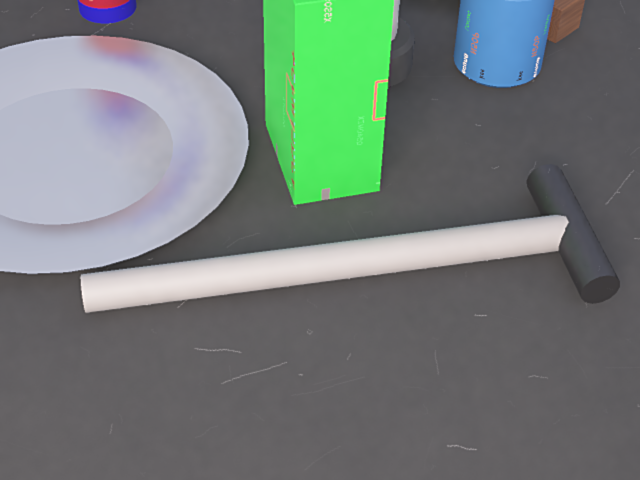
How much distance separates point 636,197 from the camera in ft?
2.639

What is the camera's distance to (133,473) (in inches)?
24.87

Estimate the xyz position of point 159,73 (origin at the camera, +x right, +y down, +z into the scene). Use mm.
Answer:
(-127, -132, 879)

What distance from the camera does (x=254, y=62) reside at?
0.911 meters

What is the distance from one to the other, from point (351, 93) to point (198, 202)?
133 mm

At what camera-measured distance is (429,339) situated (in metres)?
0.706

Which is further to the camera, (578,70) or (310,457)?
(578,70)

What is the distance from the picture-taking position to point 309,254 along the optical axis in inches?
28.42

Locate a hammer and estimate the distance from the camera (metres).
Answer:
[377, 256], 0.727 metres

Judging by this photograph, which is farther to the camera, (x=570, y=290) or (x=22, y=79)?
(x=22, y=79)

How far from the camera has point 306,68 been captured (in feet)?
2.325

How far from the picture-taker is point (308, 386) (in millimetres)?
678

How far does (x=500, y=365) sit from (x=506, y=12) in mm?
290

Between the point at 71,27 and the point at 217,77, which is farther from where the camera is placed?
the point at 71,27

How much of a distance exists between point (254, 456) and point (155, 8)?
471 mm

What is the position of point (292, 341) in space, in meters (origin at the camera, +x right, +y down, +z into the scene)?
(-0.017, 0.064, 0.703)

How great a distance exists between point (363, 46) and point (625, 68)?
306 mm

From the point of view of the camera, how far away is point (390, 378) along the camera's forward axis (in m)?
0.683
